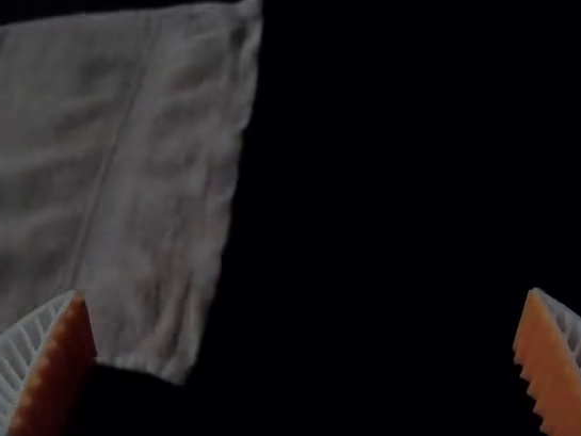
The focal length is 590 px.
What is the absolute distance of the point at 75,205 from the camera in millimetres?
335

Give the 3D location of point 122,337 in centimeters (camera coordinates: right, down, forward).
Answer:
(-8.9, 6.3, 29.6)

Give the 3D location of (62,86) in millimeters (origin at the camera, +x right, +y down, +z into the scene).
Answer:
(-164, -94, 384)

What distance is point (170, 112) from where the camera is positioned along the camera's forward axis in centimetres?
36.3

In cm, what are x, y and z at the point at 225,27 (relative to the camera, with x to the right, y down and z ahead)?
(-4.7, -13.7, 40.0)

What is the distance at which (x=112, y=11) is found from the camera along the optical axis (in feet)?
1.413

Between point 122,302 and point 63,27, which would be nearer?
point 122,302

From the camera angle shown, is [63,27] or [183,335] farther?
[63,27]

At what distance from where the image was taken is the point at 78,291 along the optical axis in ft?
1.017

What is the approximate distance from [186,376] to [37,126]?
0.678 ft

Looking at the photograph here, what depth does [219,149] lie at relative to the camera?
34.5 cm

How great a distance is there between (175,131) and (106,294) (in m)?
0.111

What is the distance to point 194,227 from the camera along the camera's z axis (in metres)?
0.323

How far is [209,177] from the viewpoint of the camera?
33.7 cm

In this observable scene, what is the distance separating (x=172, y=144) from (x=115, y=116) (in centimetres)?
5.0

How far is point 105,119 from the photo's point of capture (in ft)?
1.198

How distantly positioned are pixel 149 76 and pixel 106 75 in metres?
0.035

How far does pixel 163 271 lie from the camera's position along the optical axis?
0.312m

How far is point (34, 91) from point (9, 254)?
13.2 cm

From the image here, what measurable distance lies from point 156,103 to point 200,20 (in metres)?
0.084

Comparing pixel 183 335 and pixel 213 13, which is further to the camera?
pixel 213 13
